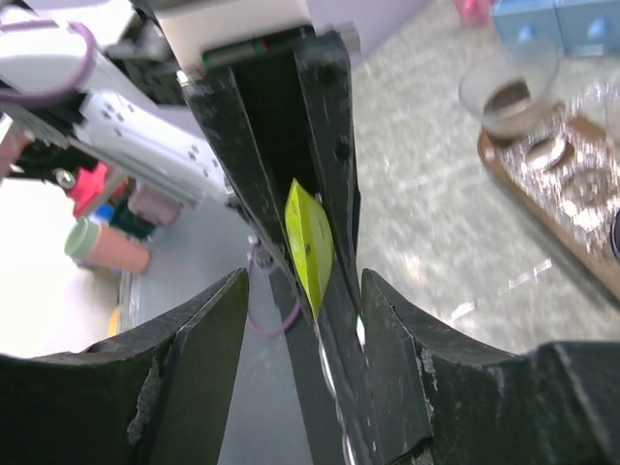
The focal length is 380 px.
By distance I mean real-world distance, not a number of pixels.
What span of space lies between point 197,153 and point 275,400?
342 millimetres

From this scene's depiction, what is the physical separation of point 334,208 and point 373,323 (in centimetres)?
7.6

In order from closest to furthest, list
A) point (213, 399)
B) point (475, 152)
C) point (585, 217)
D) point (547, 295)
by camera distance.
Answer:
1. point (213, 399)
2. point (585, 217)
3. point (547, 295)
4. point (475, 152)

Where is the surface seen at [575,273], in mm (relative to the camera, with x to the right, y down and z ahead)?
(246, 41, 358)

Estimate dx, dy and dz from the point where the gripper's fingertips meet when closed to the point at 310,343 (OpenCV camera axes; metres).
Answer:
(-0.003, 0.133, 0.362)

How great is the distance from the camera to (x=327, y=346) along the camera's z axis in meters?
0.493

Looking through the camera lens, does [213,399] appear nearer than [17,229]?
Yes

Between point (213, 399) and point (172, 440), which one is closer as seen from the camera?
point (172, 440)

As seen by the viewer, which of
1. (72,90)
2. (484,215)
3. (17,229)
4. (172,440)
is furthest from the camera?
(17,229)

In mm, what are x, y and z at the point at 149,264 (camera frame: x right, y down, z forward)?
(-396, 82, 899)

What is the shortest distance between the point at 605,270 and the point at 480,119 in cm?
16.7

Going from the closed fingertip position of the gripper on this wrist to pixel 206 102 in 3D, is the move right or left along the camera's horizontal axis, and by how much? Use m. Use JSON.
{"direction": "left", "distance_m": 0.039}

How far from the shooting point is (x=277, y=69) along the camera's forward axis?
157mm

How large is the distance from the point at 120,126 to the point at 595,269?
507 mm

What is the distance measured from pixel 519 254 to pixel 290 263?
31.2cm

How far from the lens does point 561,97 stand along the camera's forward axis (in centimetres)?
44.0

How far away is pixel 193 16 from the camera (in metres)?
0.147

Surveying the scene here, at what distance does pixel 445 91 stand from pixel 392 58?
155 millimetres

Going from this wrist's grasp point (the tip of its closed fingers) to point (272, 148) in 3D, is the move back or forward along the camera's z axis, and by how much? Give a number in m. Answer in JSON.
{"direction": "forward", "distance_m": 0.031}

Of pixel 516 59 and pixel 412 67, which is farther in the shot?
pixel 412 67

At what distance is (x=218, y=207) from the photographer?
2.655ft

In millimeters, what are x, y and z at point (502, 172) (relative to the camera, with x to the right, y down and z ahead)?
(205, -64, 420)

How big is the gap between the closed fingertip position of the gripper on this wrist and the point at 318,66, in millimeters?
83

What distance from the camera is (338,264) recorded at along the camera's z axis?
185 millimetres

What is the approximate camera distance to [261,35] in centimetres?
15.6

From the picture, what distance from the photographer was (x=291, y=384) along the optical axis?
50.4 cm

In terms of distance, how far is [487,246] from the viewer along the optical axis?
421mm
